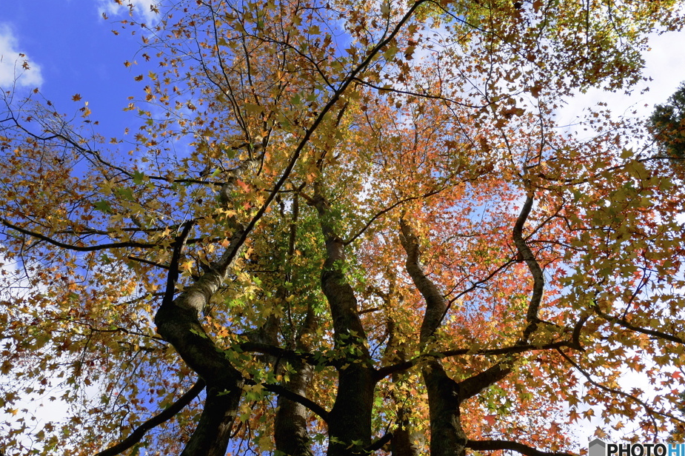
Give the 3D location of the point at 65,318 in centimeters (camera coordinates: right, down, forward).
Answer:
(-432, 141, 578)

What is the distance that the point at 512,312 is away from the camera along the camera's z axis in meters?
8.37

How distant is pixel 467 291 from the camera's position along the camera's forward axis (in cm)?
554

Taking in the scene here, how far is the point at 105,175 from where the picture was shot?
713cm

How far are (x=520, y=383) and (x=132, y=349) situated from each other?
6750 mm

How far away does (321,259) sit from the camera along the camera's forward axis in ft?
33.1

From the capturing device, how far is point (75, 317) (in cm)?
672

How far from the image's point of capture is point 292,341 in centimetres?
784

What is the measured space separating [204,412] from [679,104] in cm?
2013

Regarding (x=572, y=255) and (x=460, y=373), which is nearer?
(x=460, y=373)

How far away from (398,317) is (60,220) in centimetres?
732

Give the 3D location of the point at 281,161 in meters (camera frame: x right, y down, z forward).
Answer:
(-1.19, -1.30, 7.12)

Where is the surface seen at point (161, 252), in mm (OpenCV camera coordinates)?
(-2123, 288, 4338)

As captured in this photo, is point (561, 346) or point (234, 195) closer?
point (561, 346)

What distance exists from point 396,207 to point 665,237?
536 centimetres

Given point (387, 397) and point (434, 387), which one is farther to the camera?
point (387, 397)

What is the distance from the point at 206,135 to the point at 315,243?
5056 mm

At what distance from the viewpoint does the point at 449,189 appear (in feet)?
32.0

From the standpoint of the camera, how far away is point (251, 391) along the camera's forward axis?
323 cm

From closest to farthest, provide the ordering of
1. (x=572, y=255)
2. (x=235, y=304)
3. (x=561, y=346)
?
(x=561, y=346)
(x=235, y=304)
(x=572, y=255)

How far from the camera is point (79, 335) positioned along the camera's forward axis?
6.06m

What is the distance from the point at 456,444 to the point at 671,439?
426 centimetres

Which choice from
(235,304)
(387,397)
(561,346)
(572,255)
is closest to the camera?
(561,346)
